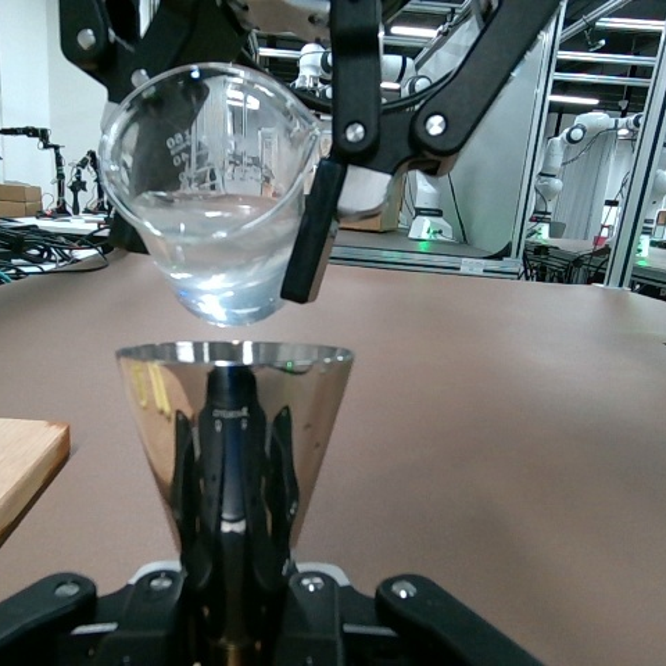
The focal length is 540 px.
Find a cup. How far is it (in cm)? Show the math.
Position in the image: (207, 149)
Edge pixels: (175, 292), (227, 65)
Size in the image = √((227 - 175)² + (292 - 65)²) = 233 px
Actual size ≈ 8.5 cm
Distance = focal length × actual size / size in the image = 540 × 8.5 / 233 = 19.7 cm
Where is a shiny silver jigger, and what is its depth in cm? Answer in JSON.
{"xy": [235, 416], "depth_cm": 10.3}
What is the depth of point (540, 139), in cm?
182.9
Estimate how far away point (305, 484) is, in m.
0.115
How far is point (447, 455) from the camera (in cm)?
34.5
